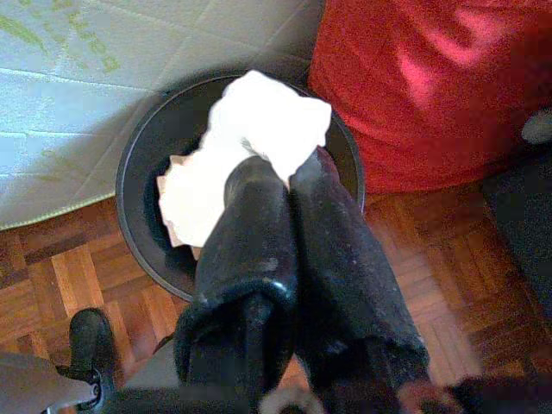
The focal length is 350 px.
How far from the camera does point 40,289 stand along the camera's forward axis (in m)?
0.66

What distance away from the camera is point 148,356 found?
2.092 ft

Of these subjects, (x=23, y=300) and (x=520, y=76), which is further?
(x=23, y=300)

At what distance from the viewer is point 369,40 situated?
314 mm

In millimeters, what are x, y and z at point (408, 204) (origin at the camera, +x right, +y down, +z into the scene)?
(263, 6, 694)

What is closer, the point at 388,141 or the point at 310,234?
the point at 310,234

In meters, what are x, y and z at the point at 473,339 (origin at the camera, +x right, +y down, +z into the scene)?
(0.368, 0.256, 0.648)

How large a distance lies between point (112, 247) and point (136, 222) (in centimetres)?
29.4

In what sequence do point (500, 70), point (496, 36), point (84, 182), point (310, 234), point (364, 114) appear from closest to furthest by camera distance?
point (310, 234), point (496, 36), point (500, 70), point (364, 114), point (84, 182)

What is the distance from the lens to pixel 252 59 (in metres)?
0.44

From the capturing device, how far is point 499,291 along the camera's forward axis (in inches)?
25.99

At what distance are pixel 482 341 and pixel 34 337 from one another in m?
0.83

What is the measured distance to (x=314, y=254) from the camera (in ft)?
0.19

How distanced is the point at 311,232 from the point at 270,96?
0.140 feet

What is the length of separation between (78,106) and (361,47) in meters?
0.31

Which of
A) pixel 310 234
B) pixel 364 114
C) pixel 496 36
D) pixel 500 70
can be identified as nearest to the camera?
pixel 310 234

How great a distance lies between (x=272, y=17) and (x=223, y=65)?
0.273 feet

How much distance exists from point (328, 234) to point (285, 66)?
470mm

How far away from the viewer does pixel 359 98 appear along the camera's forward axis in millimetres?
388

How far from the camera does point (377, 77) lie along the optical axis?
34.7 cm

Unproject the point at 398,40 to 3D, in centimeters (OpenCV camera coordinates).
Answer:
(10.4, -13.7, 29.7)

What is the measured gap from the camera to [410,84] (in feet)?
1.13

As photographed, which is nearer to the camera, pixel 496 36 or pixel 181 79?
pixel 496 36
